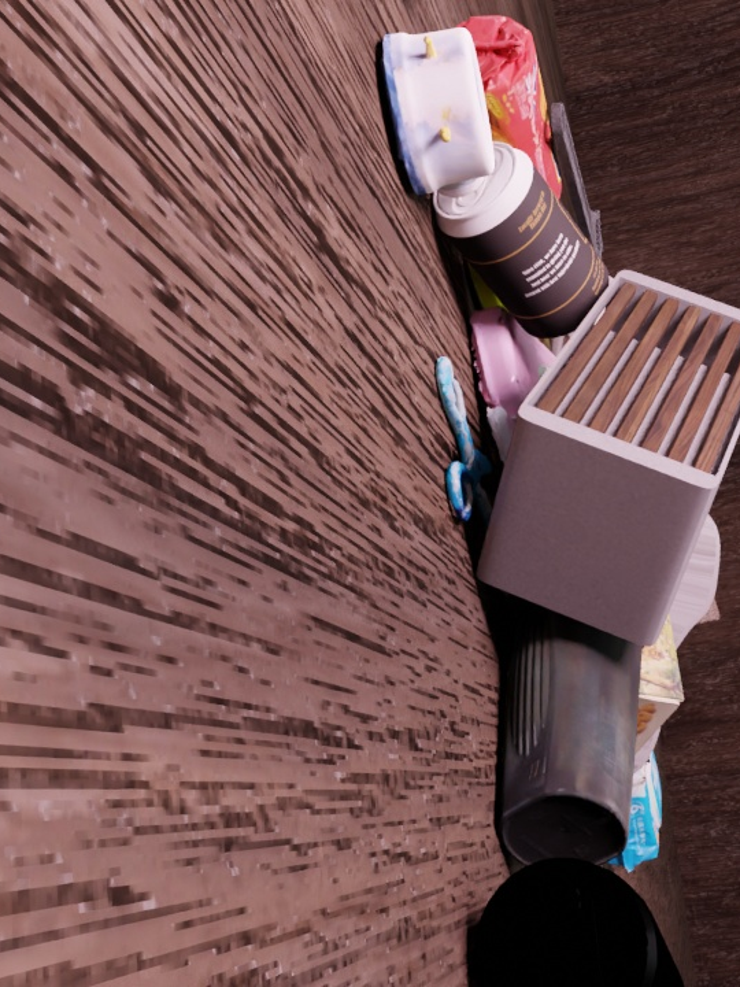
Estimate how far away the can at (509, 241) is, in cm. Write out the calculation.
Opposite edges: (450, 185), (571, 332)
Actual size across the line of sight ≈ 12.5 cm
Size in the image = √((571 - 450)² + (332 - 185)²) = 190 px
Focal length ≈ 1260 px
Depth = focal length × actual size / size in the image = 1260 × 12.5 / 190 = 82.9 cm
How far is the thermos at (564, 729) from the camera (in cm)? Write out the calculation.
Opposite edges: (526, 602), (532, 864)
Actual size across the line of sight ≈ 15.9 cm
Size in the image = √((532 - 526)² + (864 - 602)²) = 262 px
Depth = focal length × actual size / size in the image = 1260 × 15.9 / 262 = 76.5 cm
